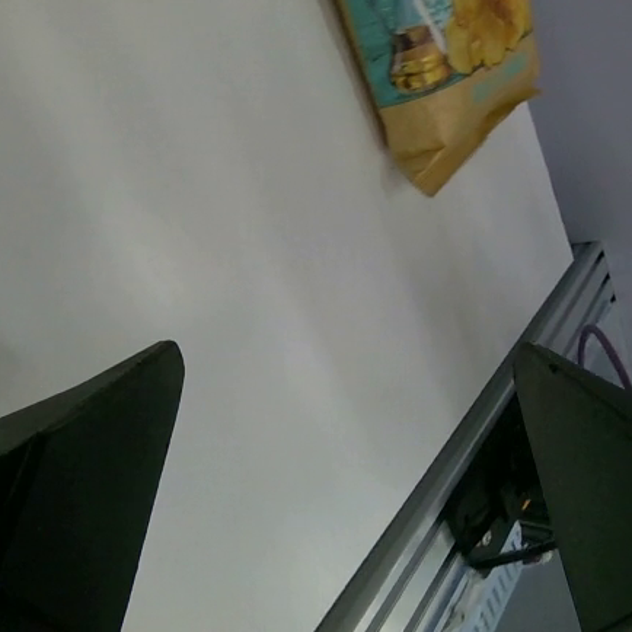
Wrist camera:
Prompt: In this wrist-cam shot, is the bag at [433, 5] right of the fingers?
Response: Yes.

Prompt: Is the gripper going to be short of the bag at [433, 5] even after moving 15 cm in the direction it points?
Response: Yes.

